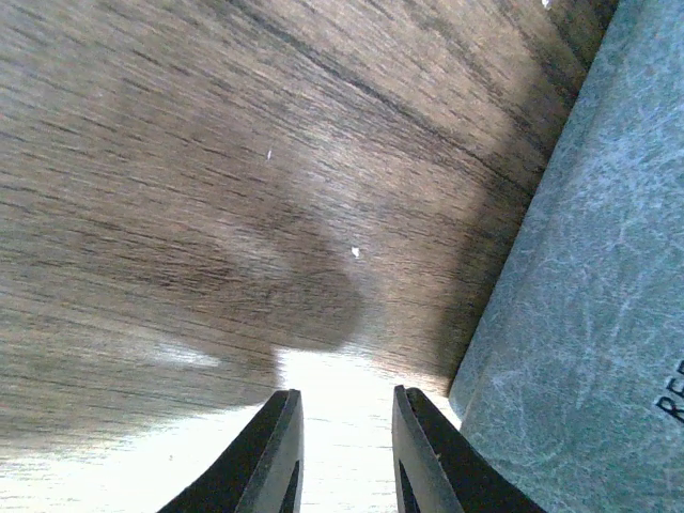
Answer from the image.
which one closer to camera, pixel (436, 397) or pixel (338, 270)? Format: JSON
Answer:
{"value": "pixel (338, 270)"}
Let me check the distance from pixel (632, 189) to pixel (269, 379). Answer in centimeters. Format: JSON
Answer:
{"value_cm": 8.4}
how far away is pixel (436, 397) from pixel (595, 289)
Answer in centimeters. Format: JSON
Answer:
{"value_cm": 6.4}
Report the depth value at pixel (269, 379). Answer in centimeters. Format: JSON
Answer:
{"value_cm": 9.8}
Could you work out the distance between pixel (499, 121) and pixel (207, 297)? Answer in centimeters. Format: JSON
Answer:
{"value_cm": 7.3}
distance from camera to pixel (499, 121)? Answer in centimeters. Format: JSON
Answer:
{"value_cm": 9.3}
